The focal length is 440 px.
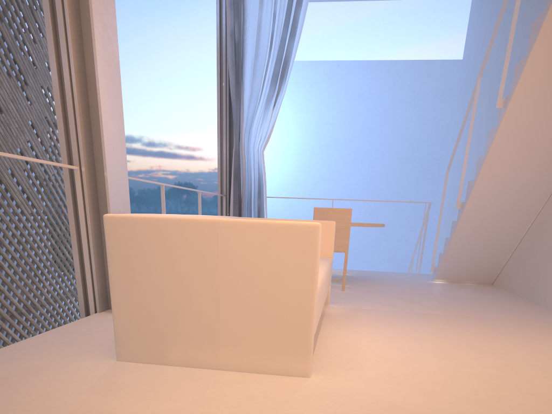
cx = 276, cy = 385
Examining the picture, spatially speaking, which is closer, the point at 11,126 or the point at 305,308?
the point at 305,308

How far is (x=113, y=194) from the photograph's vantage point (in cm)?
151

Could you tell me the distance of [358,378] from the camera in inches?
42.1

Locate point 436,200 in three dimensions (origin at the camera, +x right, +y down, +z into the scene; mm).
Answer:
(3085, -3550, 8532)

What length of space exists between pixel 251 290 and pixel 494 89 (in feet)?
11.0

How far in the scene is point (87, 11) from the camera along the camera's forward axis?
137 cm

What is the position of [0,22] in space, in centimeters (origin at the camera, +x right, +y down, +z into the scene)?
(-197, -260, 317)

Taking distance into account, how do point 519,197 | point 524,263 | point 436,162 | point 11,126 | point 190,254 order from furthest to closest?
point 436,162, point 11,126, point 524,263, point 519,197, point 190,254

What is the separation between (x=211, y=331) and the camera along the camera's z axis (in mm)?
1056

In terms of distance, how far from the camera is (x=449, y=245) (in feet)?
8.34

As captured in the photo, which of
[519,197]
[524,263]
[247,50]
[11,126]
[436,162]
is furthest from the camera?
[436,162]

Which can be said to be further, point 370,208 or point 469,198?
point 370,208

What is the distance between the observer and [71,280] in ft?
14.4

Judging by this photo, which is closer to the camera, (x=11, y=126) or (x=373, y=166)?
(x=11, y=126)

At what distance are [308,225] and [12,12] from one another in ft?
13.0

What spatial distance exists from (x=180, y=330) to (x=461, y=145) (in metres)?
4.09

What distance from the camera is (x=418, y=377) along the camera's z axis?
3.60 ft

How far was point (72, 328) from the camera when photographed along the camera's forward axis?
142cm

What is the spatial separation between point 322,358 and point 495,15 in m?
3.78

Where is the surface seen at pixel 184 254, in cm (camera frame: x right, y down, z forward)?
(-21, -30, 100)

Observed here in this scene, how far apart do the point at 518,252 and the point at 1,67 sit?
3.76 m

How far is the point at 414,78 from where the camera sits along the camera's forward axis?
791cm

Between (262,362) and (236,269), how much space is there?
0.22 meters
